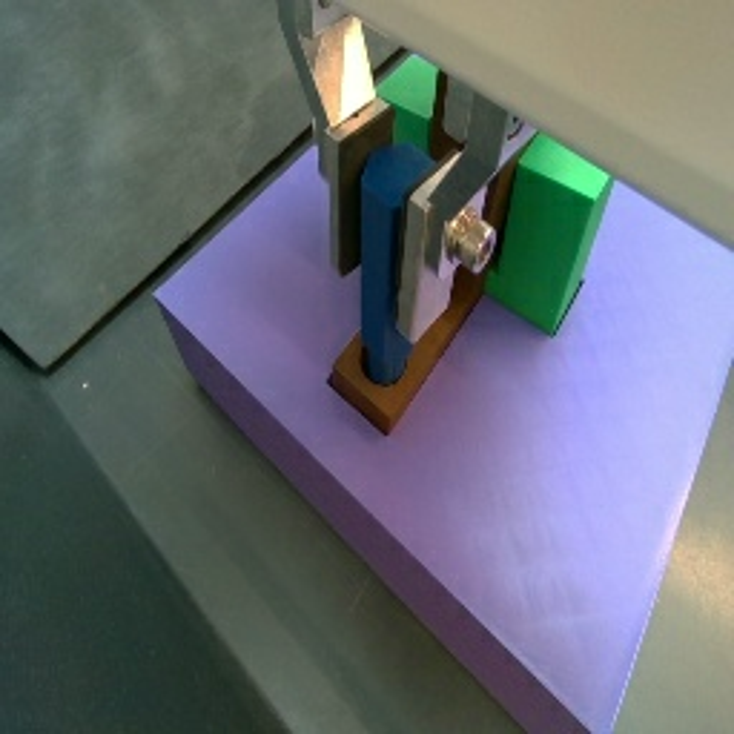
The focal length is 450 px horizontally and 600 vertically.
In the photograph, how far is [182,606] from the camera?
0.646 feet

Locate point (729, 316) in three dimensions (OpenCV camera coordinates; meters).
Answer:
(0.164, -0.018, 0.196)

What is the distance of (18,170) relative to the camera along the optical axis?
26.7cm

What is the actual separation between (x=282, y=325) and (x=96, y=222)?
165mm

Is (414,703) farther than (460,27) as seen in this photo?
Yes

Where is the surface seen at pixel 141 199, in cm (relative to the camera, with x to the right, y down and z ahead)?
(-14.8, -8.8, 30.4)

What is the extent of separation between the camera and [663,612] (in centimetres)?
19.3

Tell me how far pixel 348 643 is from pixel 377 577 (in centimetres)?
2.5

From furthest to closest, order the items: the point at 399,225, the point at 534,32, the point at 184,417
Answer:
the point at 184,417
the point at 399,225
the point at 534,32

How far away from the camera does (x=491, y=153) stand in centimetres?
9.6

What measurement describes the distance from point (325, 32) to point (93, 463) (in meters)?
0.21

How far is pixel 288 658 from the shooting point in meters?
0.20

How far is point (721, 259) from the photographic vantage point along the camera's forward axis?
212mm

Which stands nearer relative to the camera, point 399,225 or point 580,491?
point 399,225

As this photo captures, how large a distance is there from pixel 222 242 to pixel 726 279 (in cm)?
24.8

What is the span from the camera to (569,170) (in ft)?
0.54

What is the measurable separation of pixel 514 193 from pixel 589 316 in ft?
0.20

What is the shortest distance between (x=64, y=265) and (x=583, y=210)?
0.29 meters

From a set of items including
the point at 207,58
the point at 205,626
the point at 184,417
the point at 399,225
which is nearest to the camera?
the point at 399,225

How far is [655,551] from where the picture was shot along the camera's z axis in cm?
15.3

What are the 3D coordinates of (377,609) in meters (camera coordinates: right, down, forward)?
(0.008, 0.081, 0.202)

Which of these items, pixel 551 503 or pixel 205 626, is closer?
pixel 551 503

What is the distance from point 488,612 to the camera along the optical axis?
148 mm
